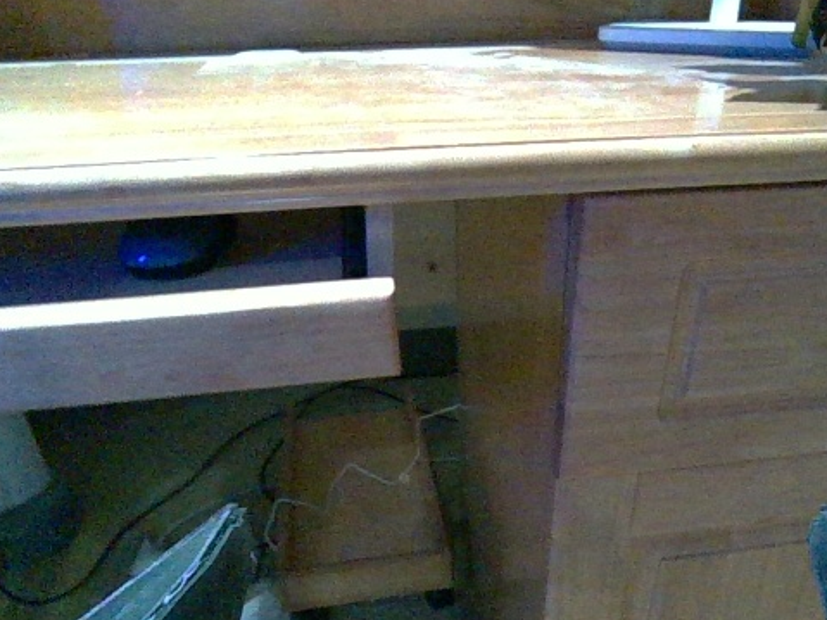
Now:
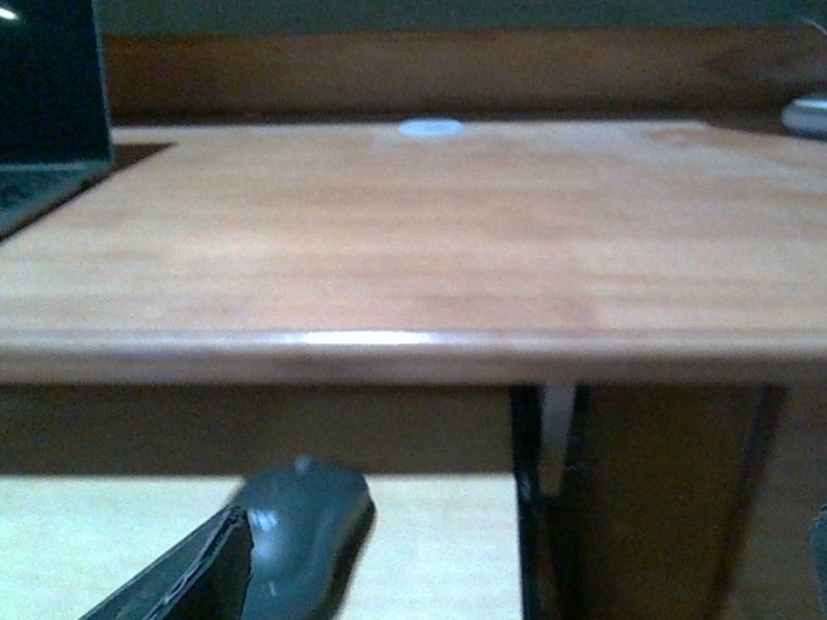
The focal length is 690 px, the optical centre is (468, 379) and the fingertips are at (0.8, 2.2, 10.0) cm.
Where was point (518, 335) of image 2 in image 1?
[325, 153]
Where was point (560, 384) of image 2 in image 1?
[375, 205]
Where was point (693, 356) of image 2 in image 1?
[483, 162]
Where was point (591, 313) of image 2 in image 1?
[394, 139]
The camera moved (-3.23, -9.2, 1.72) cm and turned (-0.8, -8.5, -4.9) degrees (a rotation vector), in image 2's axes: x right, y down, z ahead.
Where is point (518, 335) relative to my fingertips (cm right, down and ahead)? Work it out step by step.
Same point in image 1: (325, 153)
Lens distortion: small
Without the rotation = (325, 153) rotated by (0.8, 8.5, 4.9) degrees = (449, 139)
Parallax in y = 139 - 335 = -196 px
Pixels from centre = 139 - 379 = -240 px
Depth = (focal length × move down - pixels from centre × move ahead) / parallax = (690 × (-9.2) - (-240) × 1.72) / (-196) = (-6348 - (-412.8)) / (-196) = -5935.2 / (-196) = 30.3 cm
Right of the camera = (x - centre x) × depth / focal length = (518 - 468) × 30.3 / 690 = 2.2 cm
Down from the camera = (y - centre y) × depth / focal length = (335 - 379) × 30.3 / 690 = -1.9 cm
From the fingertips = (right, down, depth) - fingertips = (2.2, -1.9, 30.3) - (0.8, 2.2, 10.0) = (1.4, -4.1, 20.3) cm
Would the fingertips close on that exact spot? no
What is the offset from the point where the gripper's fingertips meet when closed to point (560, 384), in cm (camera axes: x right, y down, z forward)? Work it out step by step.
Same point in image 1: (375, 205)
Lens distortion: small
Without the rotation = (375, 205) rotated by (0.8, 8.5, 4.9) degrees = (493, 193)
Parallax in y = 193 - 384 = -191 px
Pixels from centre = 193 - 379 = -186 px
Depth = (focal length × move down - pixels from centre × move ahead) / parallax = (690 × (-9.2) - (-186) × 1.72) / (-191) = (-6348 - (-319.92)) / (-191) = -6028.08 / (-191) = 31.6 cm
Right of the camera = (x - centre x) × depth / focal length = (560 - 468) × 31.6 / 690 = 4.2 cm
Down from the camera = (y - centre y) × depth / focal length = (384 - 379) × 31.6 / 690 = 0.2 cm
From the fingertips = (right, down, depth) - fingertips = (4.2, 0.2, 31.6) - (0.8, 2.2, 10.0) = (3.4, -2.0, 21.6) cm
Would the fingertips close on that exact spot? no
